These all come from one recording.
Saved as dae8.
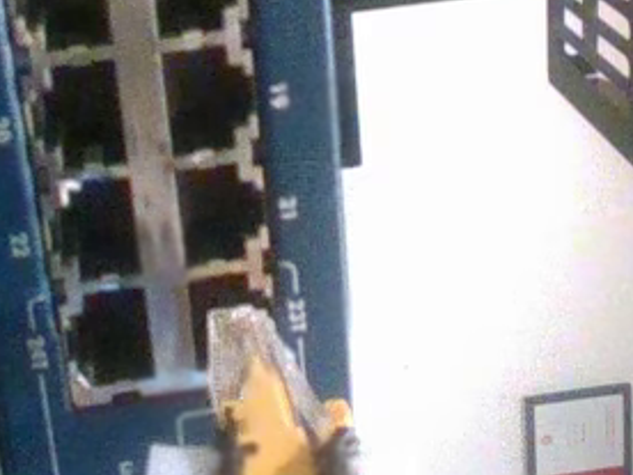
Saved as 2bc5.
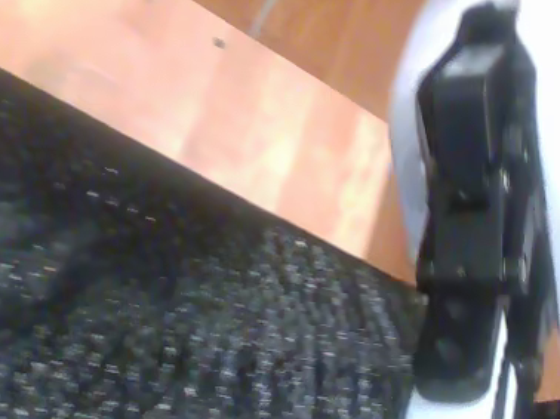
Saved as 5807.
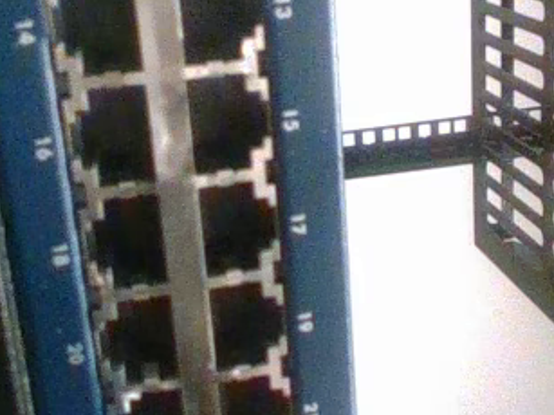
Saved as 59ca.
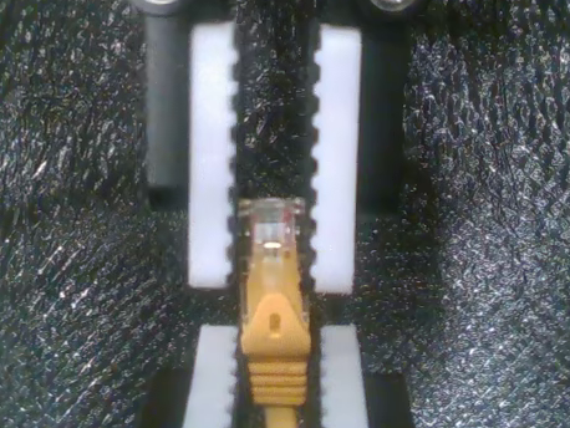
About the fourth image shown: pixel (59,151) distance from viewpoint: 0.42 m
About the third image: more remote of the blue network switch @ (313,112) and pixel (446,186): Pixel (446,186)
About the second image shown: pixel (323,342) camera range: 0.59 m
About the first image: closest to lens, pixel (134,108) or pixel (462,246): Pixel (134,108)
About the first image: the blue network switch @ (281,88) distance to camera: 0.16 m
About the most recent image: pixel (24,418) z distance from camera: 0.42 m
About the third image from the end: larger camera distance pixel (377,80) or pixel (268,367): Pixel (377,80)
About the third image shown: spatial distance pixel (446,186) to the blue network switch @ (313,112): 3.92 m
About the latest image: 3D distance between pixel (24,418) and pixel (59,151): 0.15 m
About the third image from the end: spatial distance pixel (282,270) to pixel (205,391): 0.10 m
